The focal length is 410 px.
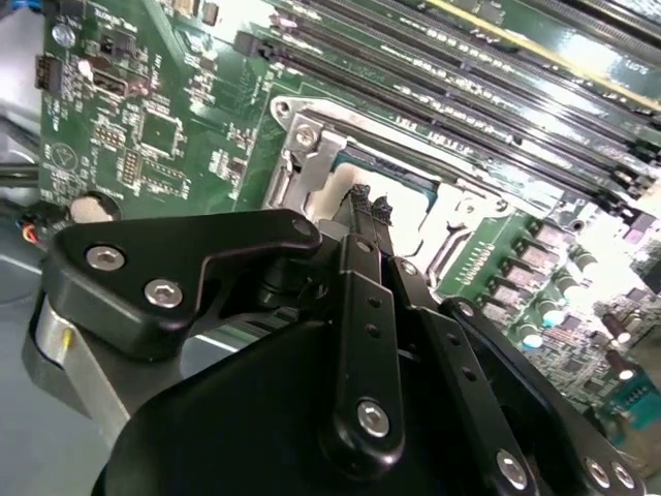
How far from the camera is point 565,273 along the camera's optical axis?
173mm

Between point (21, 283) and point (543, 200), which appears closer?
point (543, 200)

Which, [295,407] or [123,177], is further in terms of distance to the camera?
[123,177]

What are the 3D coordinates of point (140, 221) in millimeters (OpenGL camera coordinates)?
(-39, 5, -85)

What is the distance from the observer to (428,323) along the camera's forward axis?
3.75 inches

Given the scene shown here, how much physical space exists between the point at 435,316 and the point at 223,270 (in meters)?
0.051

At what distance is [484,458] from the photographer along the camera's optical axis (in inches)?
2.50

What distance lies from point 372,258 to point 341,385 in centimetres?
5.6

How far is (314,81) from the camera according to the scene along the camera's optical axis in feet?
0.493

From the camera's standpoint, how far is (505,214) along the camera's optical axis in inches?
6.46

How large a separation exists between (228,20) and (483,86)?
0.093 meters

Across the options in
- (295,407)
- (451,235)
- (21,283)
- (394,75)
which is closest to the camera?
(295,407)

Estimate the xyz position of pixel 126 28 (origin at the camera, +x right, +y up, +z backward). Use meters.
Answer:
(-0.075, 0.081, -0.151)

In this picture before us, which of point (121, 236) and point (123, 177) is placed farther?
point (123, 177)

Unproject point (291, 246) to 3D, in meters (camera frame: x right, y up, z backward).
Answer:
(-0.009, 0.000, -0.104)

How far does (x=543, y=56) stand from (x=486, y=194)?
0.167 feet

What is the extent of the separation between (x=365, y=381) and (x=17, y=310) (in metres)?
0.184

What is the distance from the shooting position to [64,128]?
0.569ft

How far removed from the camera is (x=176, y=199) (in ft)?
0.597

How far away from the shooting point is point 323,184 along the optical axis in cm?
16.2

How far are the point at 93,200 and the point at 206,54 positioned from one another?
0.273 feet

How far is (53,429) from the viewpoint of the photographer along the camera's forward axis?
14.8cm

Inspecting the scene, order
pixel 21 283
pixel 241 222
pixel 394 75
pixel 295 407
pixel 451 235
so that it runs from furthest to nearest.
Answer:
pixel 21 283 > pixel 451 235 > pixel 394 75 > pixel 241 222 > pixel 295 407
